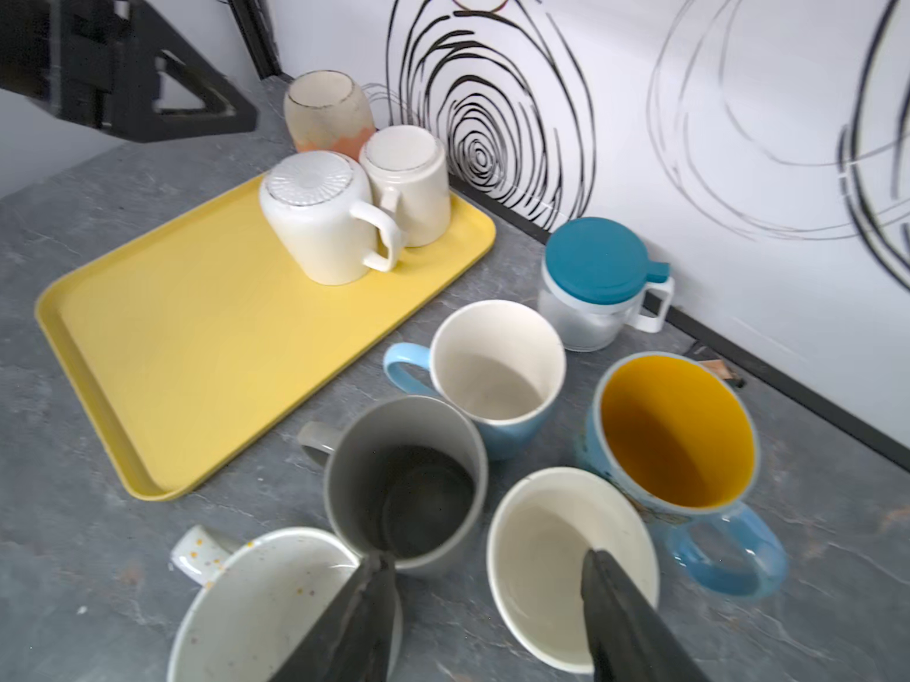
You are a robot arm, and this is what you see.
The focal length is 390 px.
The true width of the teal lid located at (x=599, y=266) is 3 inches.
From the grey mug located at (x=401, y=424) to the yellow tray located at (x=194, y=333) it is 10 inches.
